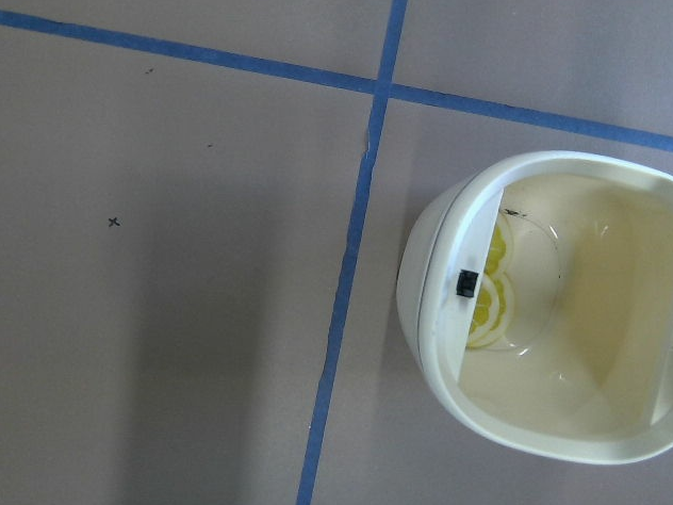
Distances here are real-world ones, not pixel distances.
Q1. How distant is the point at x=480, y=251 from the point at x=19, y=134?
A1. 32 cm.

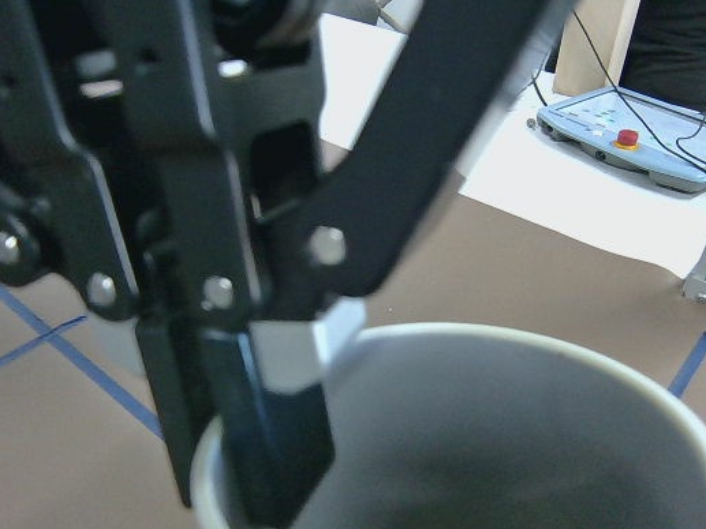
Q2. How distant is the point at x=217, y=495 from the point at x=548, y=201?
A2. 83 cm.

